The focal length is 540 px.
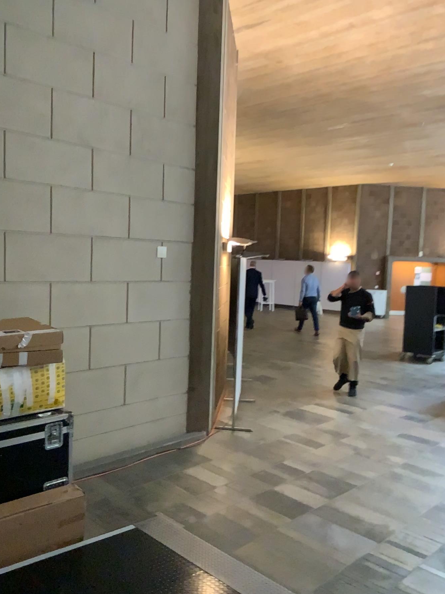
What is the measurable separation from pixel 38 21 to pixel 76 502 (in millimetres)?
3639

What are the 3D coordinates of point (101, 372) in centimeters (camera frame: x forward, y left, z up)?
(489, 110, -68)

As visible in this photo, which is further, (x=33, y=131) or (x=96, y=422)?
(x=96, y=422)

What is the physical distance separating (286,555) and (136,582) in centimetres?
98

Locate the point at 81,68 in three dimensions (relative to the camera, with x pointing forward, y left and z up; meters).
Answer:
(4.47, 1.17, 1.89)

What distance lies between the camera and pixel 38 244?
4413 millimetres

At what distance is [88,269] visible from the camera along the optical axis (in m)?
4.75

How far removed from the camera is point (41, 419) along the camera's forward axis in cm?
355

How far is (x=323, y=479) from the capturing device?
15.2 feet

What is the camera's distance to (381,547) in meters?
3.58

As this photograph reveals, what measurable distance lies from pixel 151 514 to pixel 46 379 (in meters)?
1.28

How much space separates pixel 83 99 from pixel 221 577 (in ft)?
12.4

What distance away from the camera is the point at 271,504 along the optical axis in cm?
414

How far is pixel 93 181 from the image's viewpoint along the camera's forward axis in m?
4.71

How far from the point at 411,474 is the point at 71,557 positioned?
2989mm

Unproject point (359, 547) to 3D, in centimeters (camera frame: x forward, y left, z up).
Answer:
(357, -91, -167)

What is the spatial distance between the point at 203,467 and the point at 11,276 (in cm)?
233

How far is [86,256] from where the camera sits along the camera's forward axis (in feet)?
15.5

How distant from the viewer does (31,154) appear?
4.30 meters
